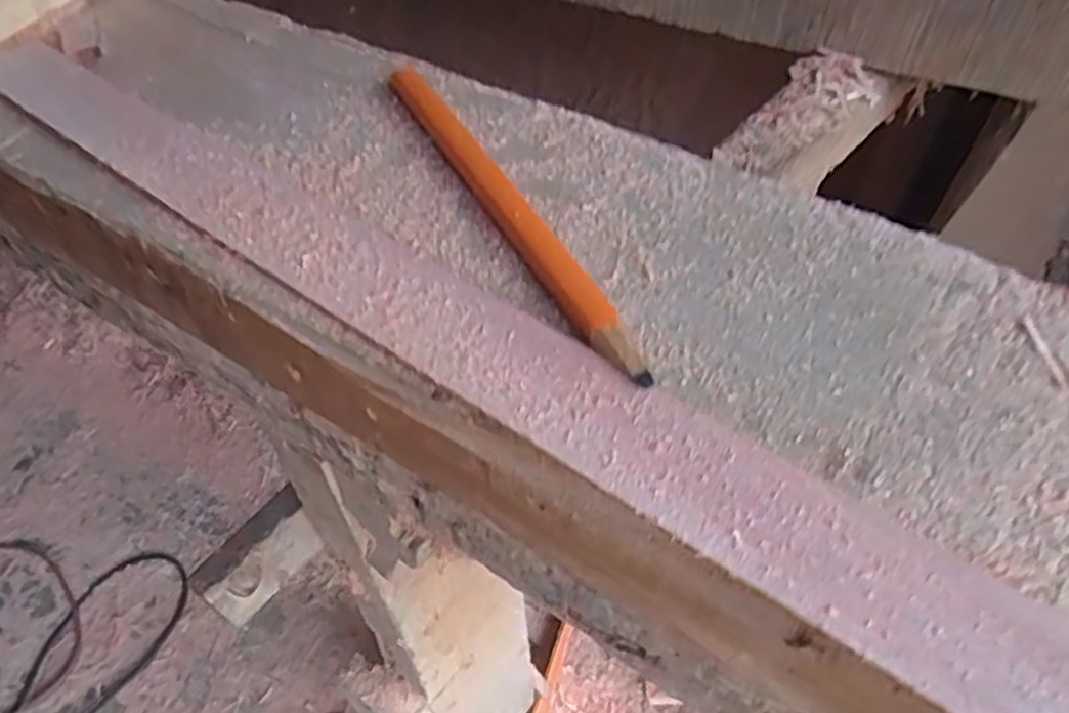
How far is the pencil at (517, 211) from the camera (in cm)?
22.8
